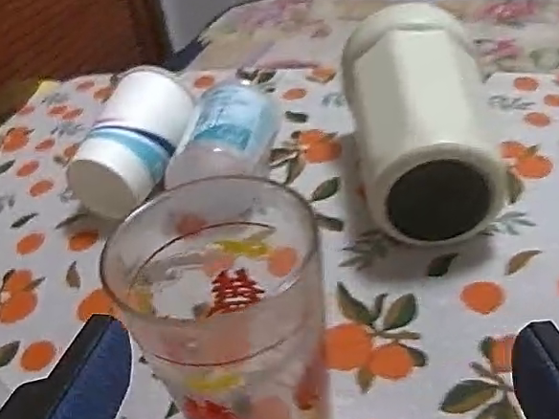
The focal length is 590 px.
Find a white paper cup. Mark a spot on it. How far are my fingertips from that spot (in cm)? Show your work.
Where the fingertips would meet: pixel (326, 329), depth ≈ 12.9 cm
White paper cup: pixel (116, 168), depth ≈ 33.0 cm
Forward = object depth - fingertip depth = 33.0 - 12.9 = 20.1 cm
Right of the fingertips ≈ -12.1 cm
Down from the fingertips ≈ -3.6 cm
Distance = √(forward² + right² + down²) = √(20.1² + (-12.1)² + (-3.6)²) = 23.7 cm
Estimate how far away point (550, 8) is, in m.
1.31
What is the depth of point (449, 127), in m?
0.27
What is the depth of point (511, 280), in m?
0.28
